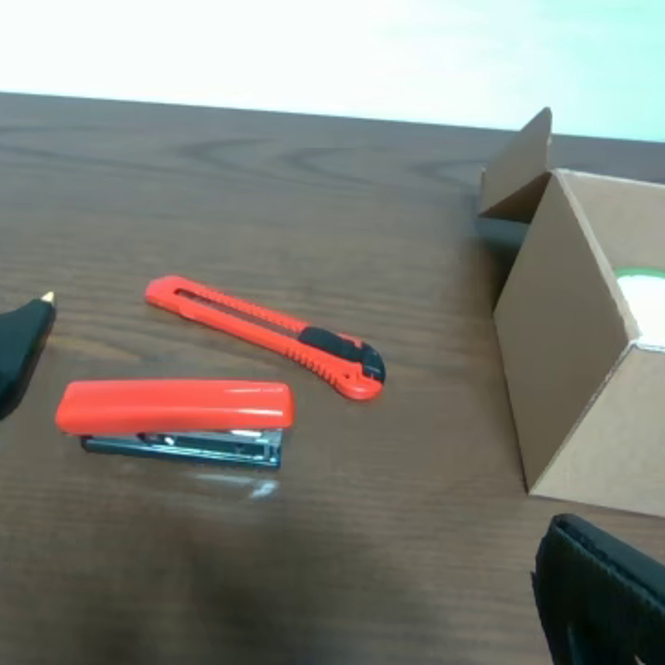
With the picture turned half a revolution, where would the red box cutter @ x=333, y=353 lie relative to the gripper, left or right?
Left.

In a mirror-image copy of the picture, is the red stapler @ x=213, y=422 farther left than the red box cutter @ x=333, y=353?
No.

